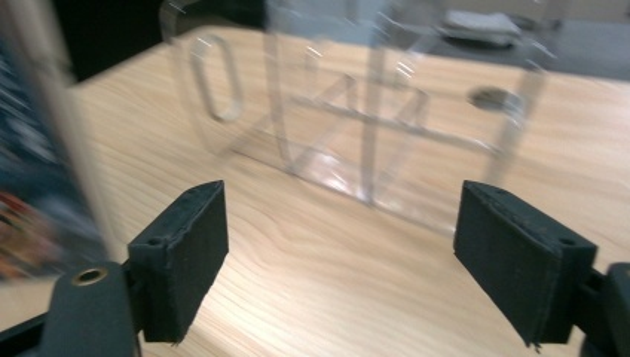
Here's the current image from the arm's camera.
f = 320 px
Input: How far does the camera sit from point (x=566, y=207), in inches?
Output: approximately 9.7 in
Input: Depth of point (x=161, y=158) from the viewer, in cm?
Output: approximately 33.9 cm
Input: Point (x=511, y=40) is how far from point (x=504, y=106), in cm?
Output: approximately 166.9 cm
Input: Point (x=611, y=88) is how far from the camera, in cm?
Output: approximately 34.7 cm
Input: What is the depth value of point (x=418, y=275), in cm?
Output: approximately 21.8 cm
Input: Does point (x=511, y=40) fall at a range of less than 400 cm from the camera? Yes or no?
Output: yes
